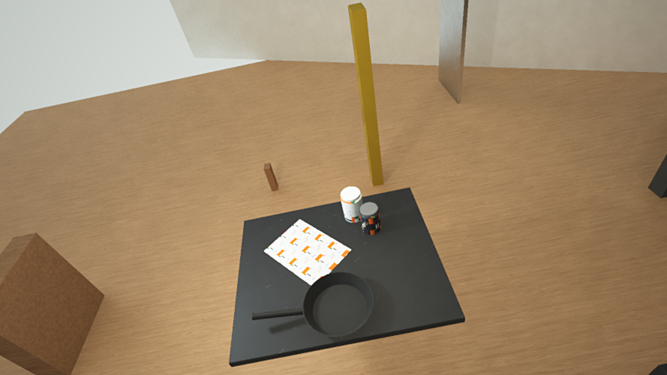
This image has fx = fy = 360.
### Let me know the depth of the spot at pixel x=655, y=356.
1.68 metres.

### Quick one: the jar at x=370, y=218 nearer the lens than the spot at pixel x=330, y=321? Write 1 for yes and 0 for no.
0

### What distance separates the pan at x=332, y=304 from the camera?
1.23 metres.

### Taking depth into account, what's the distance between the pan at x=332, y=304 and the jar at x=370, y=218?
0.35 metres.

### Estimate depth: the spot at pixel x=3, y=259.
1.95 metres.

